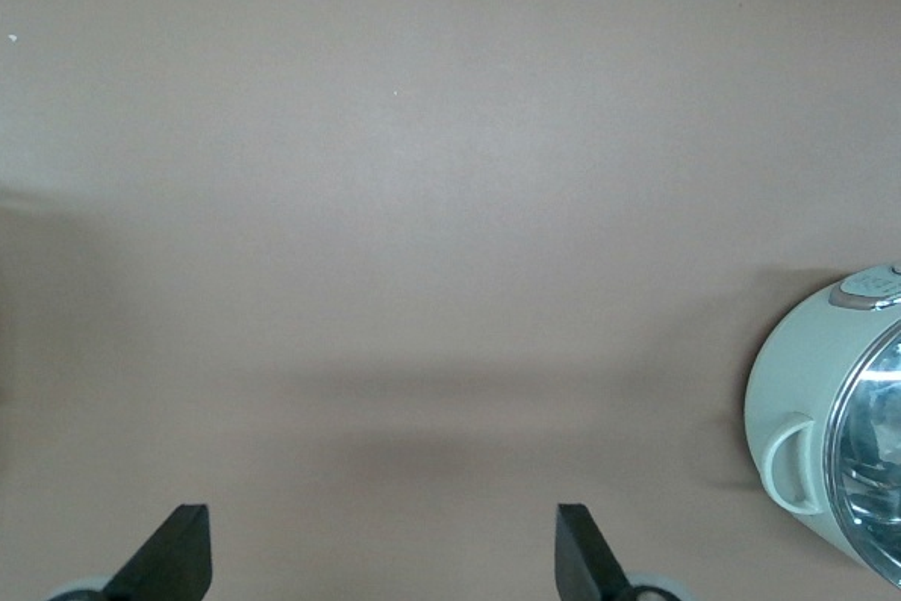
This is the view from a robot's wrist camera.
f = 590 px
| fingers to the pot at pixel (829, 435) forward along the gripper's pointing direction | 25.6 centimeters |
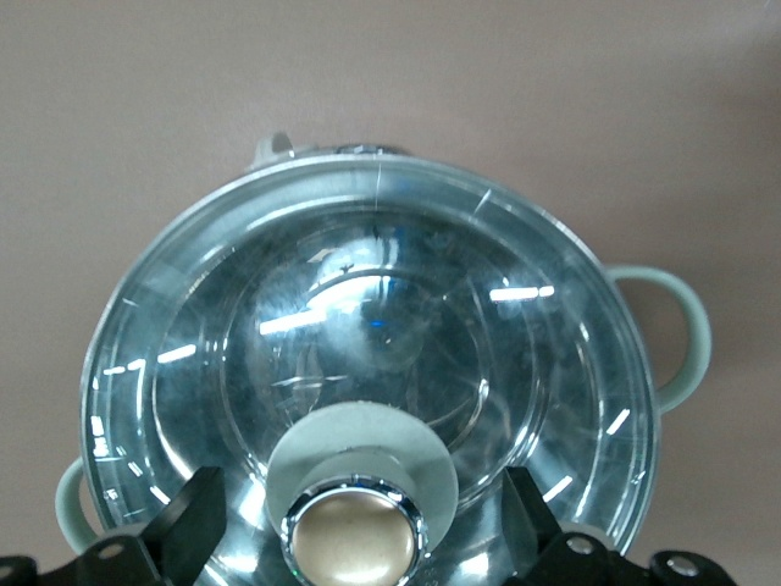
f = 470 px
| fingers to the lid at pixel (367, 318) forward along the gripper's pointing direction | 5.1 centimeters |
